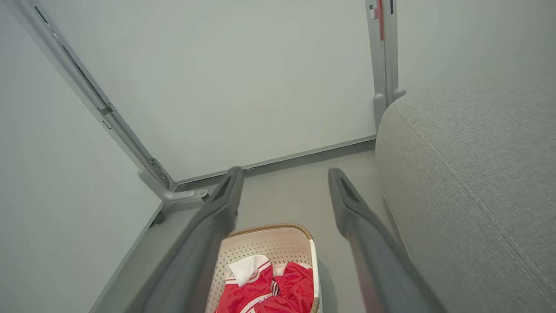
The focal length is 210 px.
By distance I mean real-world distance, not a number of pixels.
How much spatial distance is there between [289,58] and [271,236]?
53.7 cm

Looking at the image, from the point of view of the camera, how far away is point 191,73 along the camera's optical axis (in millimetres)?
728

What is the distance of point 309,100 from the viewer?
29.65 inches

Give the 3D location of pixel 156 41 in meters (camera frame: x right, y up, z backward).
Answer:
(-0.391, 0.371, -0.677)

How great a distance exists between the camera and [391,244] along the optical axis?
0.220ft

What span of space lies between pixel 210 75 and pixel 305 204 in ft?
1.819

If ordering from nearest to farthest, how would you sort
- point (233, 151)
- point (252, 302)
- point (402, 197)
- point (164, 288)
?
point (164, 288) < point (402, 197) < point (252, 302) < point (233, 151)

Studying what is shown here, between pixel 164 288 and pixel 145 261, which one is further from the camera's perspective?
pixel 145 261

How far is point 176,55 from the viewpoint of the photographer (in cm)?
69.9

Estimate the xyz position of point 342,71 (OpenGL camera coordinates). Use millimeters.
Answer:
(214, 276, -690)

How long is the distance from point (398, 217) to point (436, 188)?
15.9 centimetres

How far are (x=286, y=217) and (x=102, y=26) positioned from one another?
2.849 feet

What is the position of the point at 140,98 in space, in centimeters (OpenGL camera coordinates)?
(-51.9, 21.6, -79.5)

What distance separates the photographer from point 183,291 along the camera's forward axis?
5.6 centimetres

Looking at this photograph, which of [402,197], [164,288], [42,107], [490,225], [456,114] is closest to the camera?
[164,288]

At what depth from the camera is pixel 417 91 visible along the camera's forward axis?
17.17 inches

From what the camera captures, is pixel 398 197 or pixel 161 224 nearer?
pixel 398 197

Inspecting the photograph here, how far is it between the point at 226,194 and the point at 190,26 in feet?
2.418

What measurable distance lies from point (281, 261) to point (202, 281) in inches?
22.22

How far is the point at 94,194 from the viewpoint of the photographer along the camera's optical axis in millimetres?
660

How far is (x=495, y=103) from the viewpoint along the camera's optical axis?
0.979 ft

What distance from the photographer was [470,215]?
229mm

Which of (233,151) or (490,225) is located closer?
(490,225)
